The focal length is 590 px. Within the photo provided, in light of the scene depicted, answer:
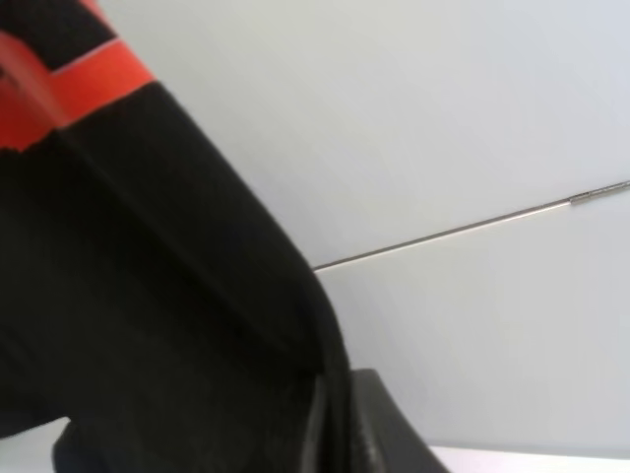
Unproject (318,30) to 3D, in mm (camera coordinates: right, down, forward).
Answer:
(4, -149, 422)

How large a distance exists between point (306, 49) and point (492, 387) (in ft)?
1.140

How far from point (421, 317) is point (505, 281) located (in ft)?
0.302

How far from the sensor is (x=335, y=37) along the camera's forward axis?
16.51 inches

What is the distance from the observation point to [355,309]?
1.825 feet

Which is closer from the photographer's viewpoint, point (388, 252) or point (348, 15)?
point (348, 15)

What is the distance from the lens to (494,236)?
18.08 inches

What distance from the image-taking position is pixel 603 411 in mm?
512

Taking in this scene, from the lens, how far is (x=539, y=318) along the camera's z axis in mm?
486

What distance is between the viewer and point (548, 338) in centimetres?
49.4

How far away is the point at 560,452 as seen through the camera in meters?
0.566

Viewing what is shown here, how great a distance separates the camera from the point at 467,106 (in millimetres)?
405

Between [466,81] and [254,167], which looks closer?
[466,81]

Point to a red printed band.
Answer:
(68, 89)

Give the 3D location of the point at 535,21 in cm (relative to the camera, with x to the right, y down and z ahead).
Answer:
(13.2, -13.0, 35.5)

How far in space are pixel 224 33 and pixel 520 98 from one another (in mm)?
221

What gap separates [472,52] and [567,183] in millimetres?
111

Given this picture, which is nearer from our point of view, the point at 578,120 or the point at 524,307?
the point at 578,120
